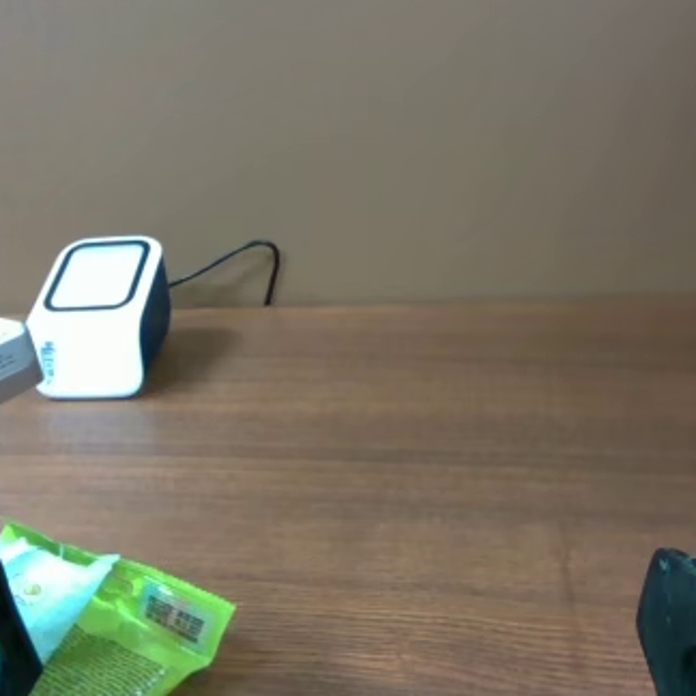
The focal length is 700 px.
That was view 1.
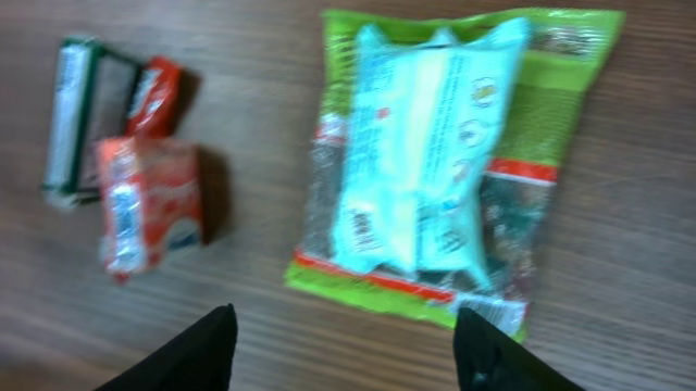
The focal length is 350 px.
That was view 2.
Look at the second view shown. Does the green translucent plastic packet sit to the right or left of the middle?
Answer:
Right.
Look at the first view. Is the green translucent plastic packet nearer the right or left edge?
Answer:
Left.
